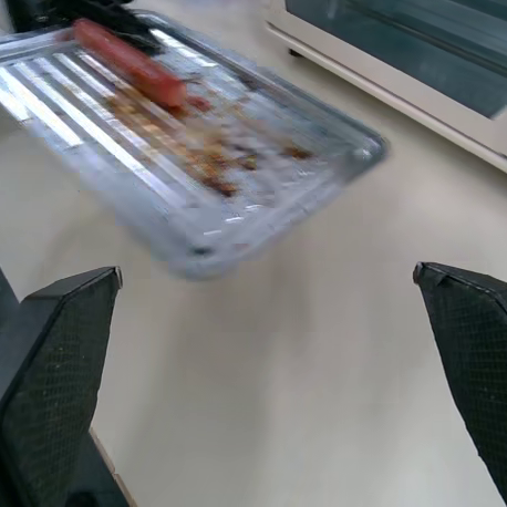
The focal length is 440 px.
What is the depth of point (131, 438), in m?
0.190
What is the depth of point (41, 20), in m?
0.275
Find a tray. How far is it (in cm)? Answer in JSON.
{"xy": [59, 89], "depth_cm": 23.0}
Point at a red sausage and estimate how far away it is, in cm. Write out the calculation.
Pixel: (132, 65)
Opposite edges: (120, 74), (138, 50)
Size in the image = √((138 - 120)² + (74 - 50)²) = 30 px
Actual size ≈ 1.7 cm
Distance = focal length · actual size / size in the image = 440 · 1.7 / 30 = 24.9 cm
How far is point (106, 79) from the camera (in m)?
0.239
